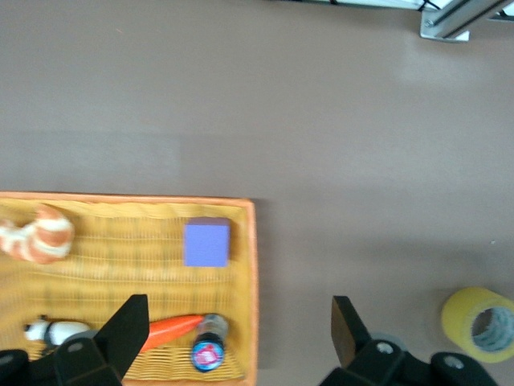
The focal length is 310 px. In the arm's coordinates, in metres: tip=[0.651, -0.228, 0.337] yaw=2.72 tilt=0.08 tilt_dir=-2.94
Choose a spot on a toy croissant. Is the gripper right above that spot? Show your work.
Toy croissant: pixel (36, 233)
Where the gripper would land: (239, 230)
Offset right in the picture ≈ -0.288 m
Offset up in the picture ≈ 0.005 m
Picture right, in the arm's axes = (cos(yaw), sin(yaw)) = (cos(2.72), sin(2.72)) = (-0.912, 0.409)
Picture up, in the arm's axes = (-sin(yaw), cos(yaw)) = (-0.409, -0.912)
Move = offset right × picture right + offset up × picture up = -0.288 × (-0.912, 0.409) + 0.005 × (-0.409, -0.912) = (0.261, -0.122) m
Target = tip + move = (0.651, -0.228) + (0.261, -0.122) = (0.912, -0.350) m
Distance to move = √(0.261² + (-0.122)²) = 0.288 m
Lined up (within 0.02 m)? 0.288 ≥ 0.02, so no
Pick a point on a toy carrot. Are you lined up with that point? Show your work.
Toy carrot: pixel (167, 328)
Where the gripper would land: (239, 230)
Offset right in the picture ≈ -0.116 m
Offset up in the picture ≈ -0.154 m
Picture right, in the arm's axes = (cos(yaw), sin(yaw)) = (cos(2.72), sin(2.72)) = (-0.912, 0.409)
Picture up, in the arm's axes = (-sin(yaw), cos(yaw)) = (-0.409, -0.912)
Move = offset right × picture right + offset up × picture up = -0.116 × (-0.912, 0.409) + (-0.154) × (-0.409, -0.912) = (0.169, 0.093) m
Target = tip + move = (0.651, -0.228) + (0.169, 0.093) = (0.820, -0.135) m
Distance to move = √(0.169² + 0.093²) = 0.193 m
Lined up (within 0.02 m)? 0.193 ≥ 0.02, so no
